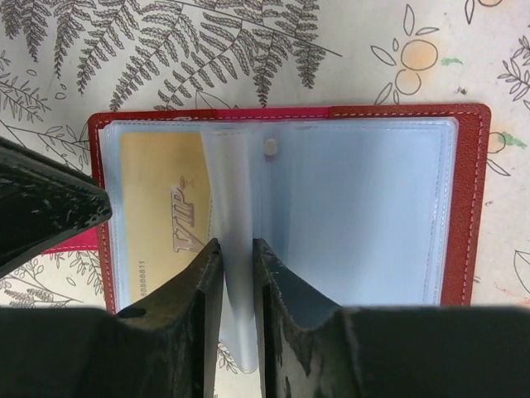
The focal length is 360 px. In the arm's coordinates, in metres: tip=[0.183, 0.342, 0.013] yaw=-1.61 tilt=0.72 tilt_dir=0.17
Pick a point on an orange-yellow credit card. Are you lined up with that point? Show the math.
Orange-yellow credit card: pixel (153, 206)
Going straight down, the gripper lands at: (237, 247)
Gap right in the image ~ -0.038 m
Gap up in the image ~ 0.016 m
Image right, in the arm's axes = (cos(yaw), sin(yaw)) = (cos(-1.61), sin(-1.61)) = (-0.039, -0.999)
Image up, in the arm's axes = (-sin(yaw), cos(yaw)) = (0.999, -0.039)
Move = gap right * image right + gap up * image up = -0.038 * (-0.039, -0.999) + 0.016 * (0.999, -0.039) = (0.017, 0.037) m
New position = tip + move = (0.183, 0.342) + (0.017, 0.037) = (0.200, 0.379) m
Length of the move = sqrt(0.017**2 + 0.037**2) = 0.041 m
Lined up (within 0.02 m)? 0.041 >= 0.02, so no
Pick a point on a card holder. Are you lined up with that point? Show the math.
Card holder: pixel (469, 206)
Going straight down, the gripper lands at: (237, 247)
Gap right in the image ~ 0.090 m
Gap up in the image ~ 0.018 m
Image right, in the arm's axes = (cos(yaw), sin(yaw)) = (cos(-1.61), sin(-1.61)) = (-0.039, -0.999)
Image up, in the arm's axes = (-sin(yaw), cos(yaw)) = (0.999, -0.039)
Move = gap right * image right + gap up * image up = 0.090 * (-0.039, -0.999) + 0.018 * (0.999, -0.039) = (0.014, -0.091) m
New position = tip + move = (0.183, 0.342) + (0.014, -0.091) = (0.197, 0.251) m
Length of the move = sqrt(0.014**2 + (-0.091)**2) = 0.092 m
Lined up (within 0.02 m)? 0.092 >= 0.02, so no
